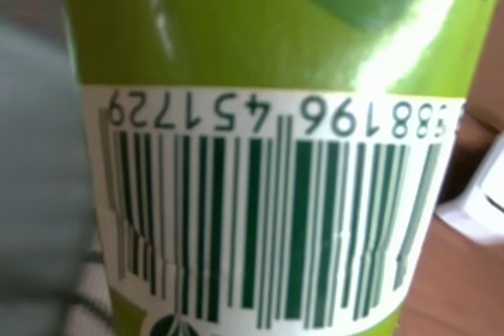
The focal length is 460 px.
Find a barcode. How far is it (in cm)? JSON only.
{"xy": [273, 223], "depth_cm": 5.6}
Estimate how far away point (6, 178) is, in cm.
40.1
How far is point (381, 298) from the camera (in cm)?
6.4
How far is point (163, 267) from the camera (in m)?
0.061
